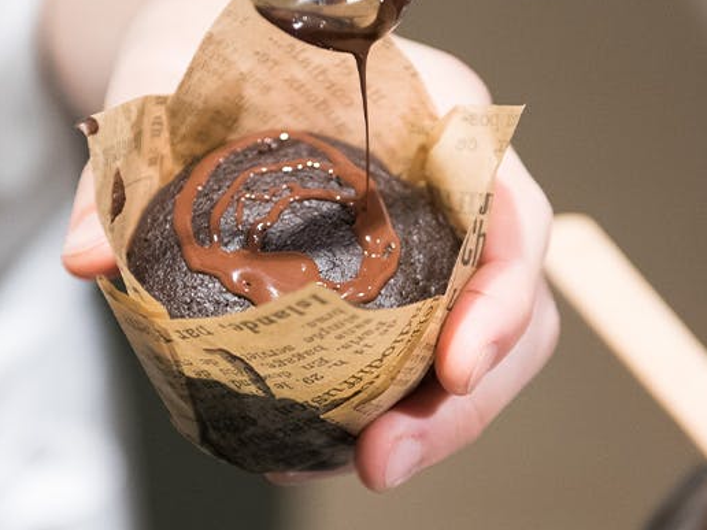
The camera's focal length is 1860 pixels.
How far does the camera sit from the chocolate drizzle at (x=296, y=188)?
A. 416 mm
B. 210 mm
A.
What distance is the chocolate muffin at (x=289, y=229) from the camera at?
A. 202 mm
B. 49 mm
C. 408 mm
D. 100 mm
C.
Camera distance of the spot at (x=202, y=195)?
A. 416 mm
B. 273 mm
A.
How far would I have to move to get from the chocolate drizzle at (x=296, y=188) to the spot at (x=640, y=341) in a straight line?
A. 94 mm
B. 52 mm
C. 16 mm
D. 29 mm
A.
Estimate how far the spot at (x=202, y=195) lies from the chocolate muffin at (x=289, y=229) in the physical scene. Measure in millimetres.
22 mm
